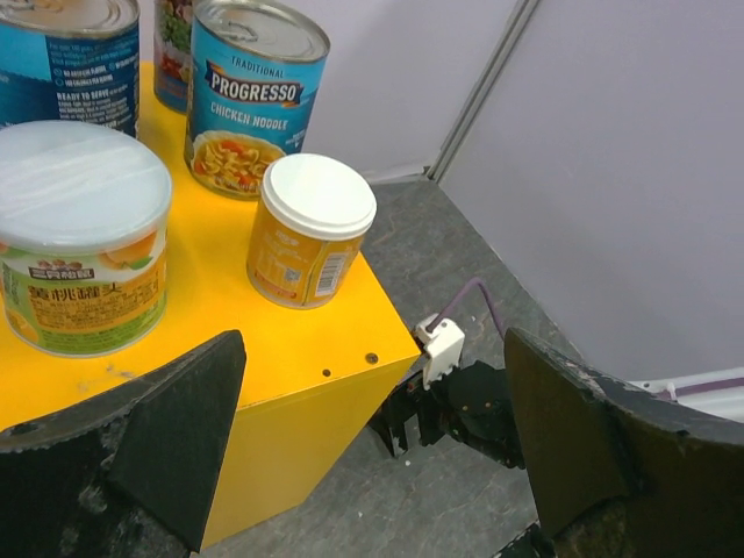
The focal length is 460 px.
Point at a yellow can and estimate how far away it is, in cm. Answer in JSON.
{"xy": [316, 206], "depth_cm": 24.5}
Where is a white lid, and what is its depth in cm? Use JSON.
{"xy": [84, 188], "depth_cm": 18.1}
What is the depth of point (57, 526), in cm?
6.5
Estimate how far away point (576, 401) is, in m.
0.091
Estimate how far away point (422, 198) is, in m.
1.057
